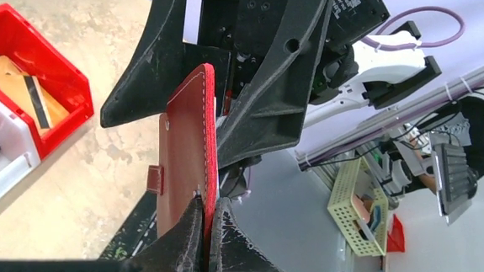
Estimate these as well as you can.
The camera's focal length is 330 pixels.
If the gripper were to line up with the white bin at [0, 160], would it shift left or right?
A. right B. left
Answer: B
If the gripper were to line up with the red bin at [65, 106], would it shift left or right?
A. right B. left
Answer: B
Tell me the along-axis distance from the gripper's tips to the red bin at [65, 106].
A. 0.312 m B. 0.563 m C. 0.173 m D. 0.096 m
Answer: A
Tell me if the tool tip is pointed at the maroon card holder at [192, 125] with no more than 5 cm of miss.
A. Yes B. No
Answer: A
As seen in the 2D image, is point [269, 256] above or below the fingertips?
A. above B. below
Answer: B
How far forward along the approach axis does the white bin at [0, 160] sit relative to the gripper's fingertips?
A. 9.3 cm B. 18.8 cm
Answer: B
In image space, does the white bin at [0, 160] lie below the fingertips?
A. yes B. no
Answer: B
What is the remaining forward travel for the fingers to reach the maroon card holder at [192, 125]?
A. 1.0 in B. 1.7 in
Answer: A
